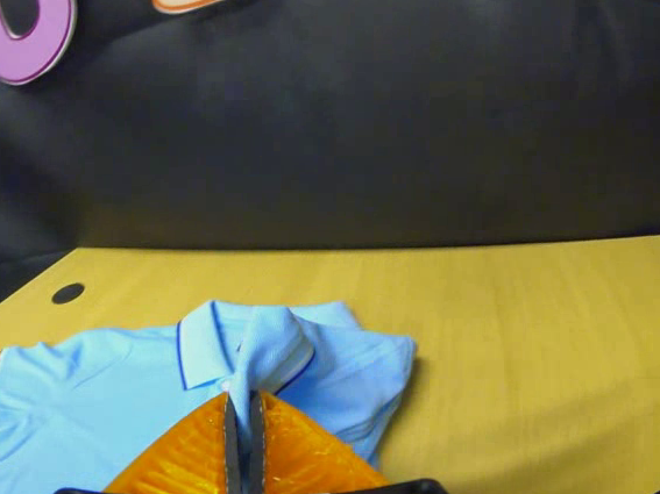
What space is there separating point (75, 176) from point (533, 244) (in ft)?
2.05

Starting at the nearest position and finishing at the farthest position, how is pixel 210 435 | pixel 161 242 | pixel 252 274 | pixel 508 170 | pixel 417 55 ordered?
pixel 210 435 < pixel 417 55 < pixel 508 170 < pixel 252 274 < pixel 161 242

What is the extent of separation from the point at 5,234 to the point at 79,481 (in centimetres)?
59.7

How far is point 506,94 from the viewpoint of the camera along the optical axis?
1.035 ft

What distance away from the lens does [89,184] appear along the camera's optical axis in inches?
17.41

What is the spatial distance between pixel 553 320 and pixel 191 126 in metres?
0.44

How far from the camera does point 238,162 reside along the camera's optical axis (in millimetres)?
405

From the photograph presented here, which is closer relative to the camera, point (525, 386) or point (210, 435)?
point (210, 435)

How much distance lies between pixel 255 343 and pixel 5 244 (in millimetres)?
693

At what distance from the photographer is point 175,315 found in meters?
0.38

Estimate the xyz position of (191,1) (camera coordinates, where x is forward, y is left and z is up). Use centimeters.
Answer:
(28.7, 12.6, 29.0)

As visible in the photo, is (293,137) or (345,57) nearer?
(345,57)

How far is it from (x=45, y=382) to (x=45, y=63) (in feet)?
1.47

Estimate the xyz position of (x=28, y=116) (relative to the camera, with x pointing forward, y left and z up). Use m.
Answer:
(0.372, 0.421, 0.216)

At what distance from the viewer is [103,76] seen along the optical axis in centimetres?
34.0

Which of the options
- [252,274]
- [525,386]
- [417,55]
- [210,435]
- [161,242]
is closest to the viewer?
[210,435]

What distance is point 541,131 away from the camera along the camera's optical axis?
0.33 m

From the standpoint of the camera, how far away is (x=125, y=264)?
49.6cm

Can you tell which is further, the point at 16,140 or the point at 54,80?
the point at 16,140

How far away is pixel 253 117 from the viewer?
14.55 inches

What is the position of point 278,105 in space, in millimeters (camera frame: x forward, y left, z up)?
(357, 47, 166)

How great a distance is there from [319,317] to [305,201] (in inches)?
6.39

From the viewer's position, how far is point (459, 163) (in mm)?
370
